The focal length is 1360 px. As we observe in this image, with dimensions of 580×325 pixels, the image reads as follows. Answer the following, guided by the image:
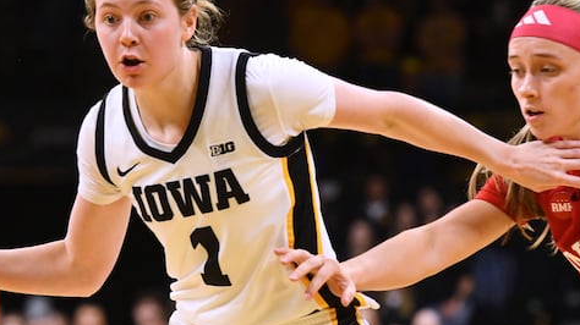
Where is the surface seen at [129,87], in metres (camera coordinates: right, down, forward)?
(-0.51, -0.24, 4.28)

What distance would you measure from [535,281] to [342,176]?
2.52 metres

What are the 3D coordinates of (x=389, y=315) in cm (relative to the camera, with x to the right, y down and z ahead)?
(90, 138, 1216)

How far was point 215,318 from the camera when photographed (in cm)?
430

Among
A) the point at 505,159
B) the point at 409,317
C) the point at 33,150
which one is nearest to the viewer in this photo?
the point at 505,159

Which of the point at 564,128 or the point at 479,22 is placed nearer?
the point at 564,128

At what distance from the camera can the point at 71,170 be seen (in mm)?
15052

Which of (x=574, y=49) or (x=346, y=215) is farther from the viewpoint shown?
(x=346, y=215)

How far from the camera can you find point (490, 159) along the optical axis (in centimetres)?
427

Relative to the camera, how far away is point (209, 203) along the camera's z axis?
4.24 meters

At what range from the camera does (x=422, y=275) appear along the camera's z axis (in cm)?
462

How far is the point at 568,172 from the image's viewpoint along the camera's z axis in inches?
170

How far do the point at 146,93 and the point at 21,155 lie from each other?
10.7 meters

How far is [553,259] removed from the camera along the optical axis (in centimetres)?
1286

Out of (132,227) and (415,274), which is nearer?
(415,274)

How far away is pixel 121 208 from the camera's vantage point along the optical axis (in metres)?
4.62

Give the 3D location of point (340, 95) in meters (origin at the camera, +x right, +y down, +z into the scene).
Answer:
(0.16, -0.21, 4.29)

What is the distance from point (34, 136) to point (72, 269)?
10.2 metres

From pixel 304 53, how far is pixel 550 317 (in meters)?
4.23

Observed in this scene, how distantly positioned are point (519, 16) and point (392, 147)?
2018mm

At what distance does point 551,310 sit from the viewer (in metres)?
12.7

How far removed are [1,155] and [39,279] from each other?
1035cm

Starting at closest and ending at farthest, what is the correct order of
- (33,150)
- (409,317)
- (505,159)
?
(505,159) → (409,317) → (33,150)
